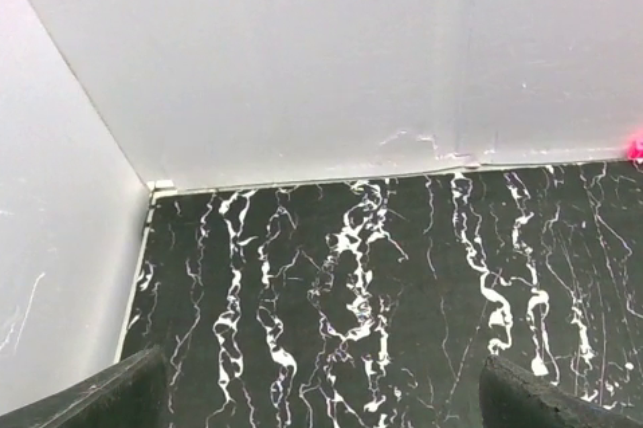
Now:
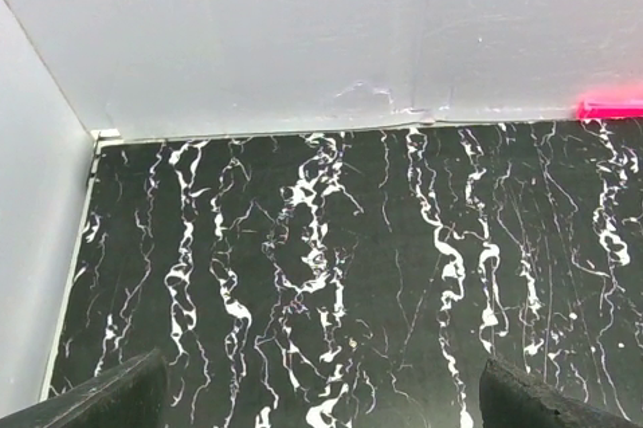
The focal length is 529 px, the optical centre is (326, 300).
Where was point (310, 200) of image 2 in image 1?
[355, 247]
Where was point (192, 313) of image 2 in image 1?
[239, 360]
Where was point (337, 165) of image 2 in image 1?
[382, 212]
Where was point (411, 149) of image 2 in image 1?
[456, 194]
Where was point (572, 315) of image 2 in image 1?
[628, 365]
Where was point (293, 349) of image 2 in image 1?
[337, 398]
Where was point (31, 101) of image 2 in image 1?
[93, 160]
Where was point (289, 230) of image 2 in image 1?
[334, 277]
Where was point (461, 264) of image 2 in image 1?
[508, 312]
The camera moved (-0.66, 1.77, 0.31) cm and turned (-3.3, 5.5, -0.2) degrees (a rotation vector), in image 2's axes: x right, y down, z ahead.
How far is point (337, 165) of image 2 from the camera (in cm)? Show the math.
Match in image 1: (382, 212)
Lens distortion: small
Corrected for the turn = (382, 212) rotated by (3.3, -5.5, 0.2) degrees = (332, 181)
Parallax in y = 181 - 165 = 16 px
Pixels from centre = 181 - 300 = -119 px
Depth = (focal length * move down - pixels from centre * move ahead) / parallax = (529 * 1.77 - (-119) * 0.31) / 16 = (936.33 - (-36.89)) / 16 = 973.22 / 16 = 60.8 cm
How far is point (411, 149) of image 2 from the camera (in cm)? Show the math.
Match in image 1: (456, 194)
Lens distortion: small
Corrected for the turn = (456, 194) rotated by (3.3, -5.5, 0.2) degrees = (405, 165)
Parallax in y = 165 - 149 = 16 px
Pixels from centre = 165 - 300 = -135 px
Depth = (focal length * move down - pixels from centre * move ahead) / parallax = (529 * 1.77 - (-135) * 0.31) / 16 = (936.33 - (-41.85)) / 16 = 978.18 / 16 = 61.1 cm
